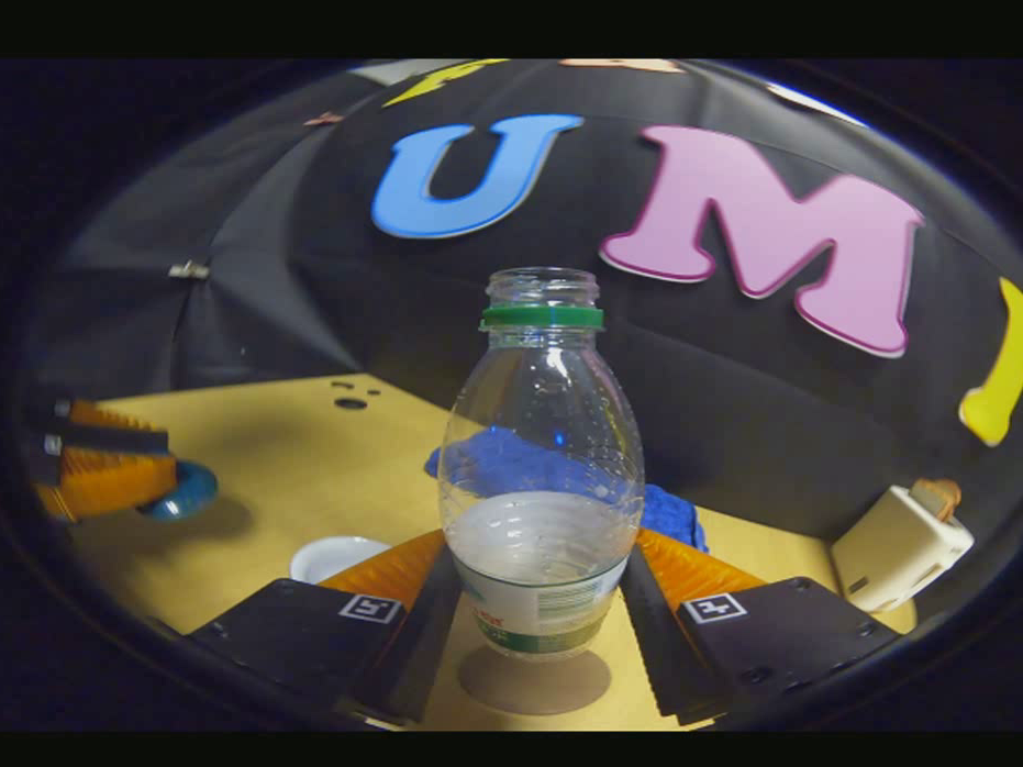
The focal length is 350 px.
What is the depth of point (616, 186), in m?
0.339
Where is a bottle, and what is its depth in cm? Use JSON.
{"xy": [542, 485], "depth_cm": 8.9}
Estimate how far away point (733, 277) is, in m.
0.336
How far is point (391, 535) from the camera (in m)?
0.270
